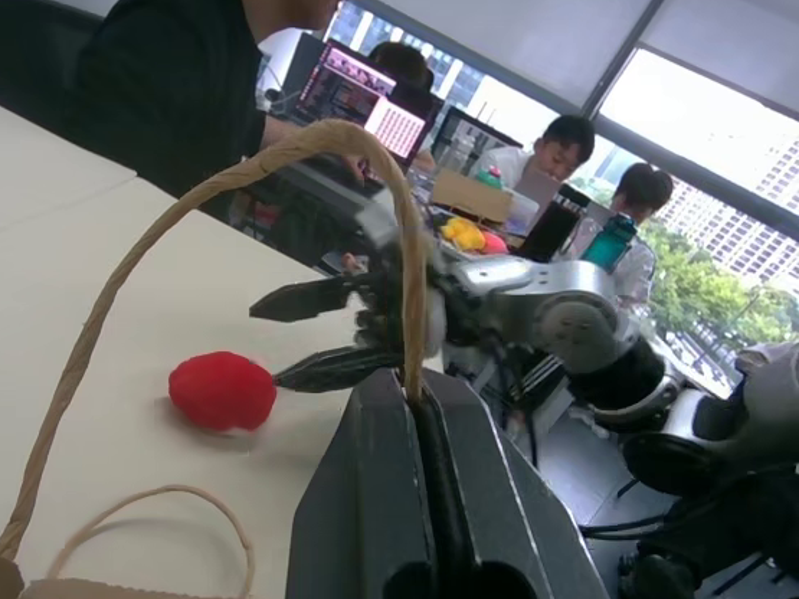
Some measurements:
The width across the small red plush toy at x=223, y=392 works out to 0.067 m.
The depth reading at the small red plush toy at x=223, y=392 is 0.356 m.
